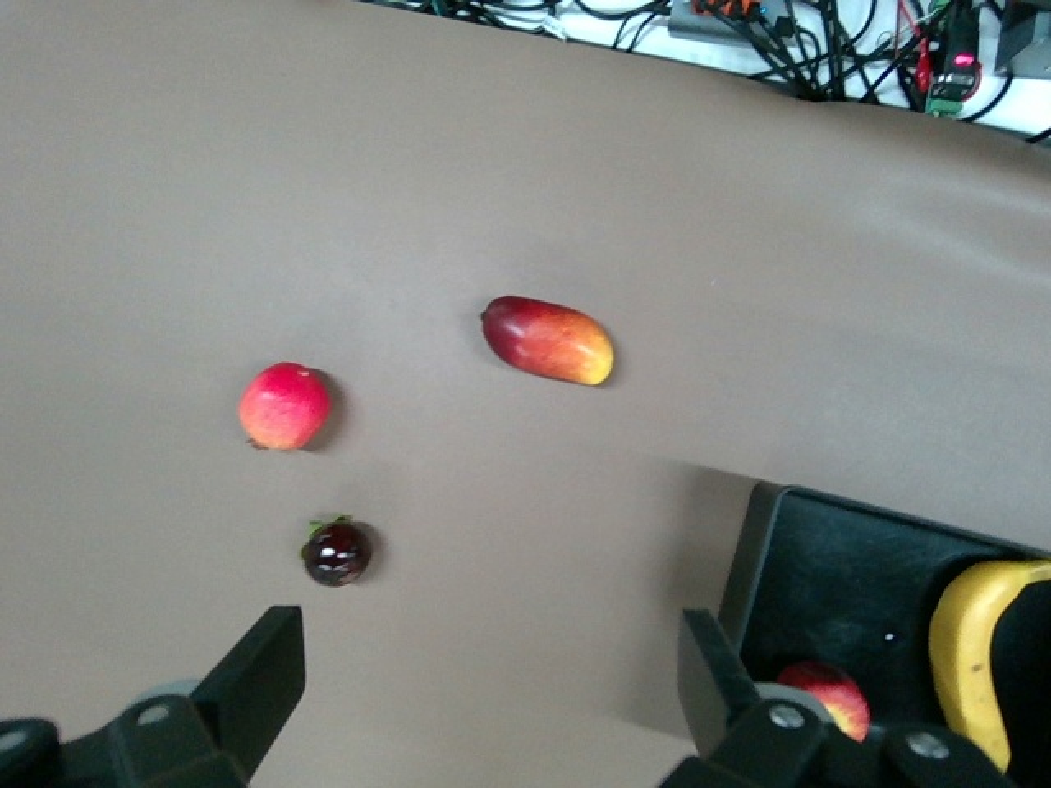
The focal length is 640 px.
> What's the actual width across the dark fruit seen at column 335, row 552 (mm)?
I'd estimate 60 mm.
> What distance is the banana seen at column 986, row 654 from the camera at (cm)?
Looks like 53 cm.
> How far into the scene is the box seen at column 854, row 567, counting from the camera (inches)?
I'd estimate 23 in.
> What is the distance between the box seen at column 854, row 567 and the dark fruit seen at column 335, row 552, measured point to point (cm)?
Looks like 47 cm.
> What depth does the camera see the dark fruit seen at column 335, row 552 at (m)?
I'd say 0.57 m.
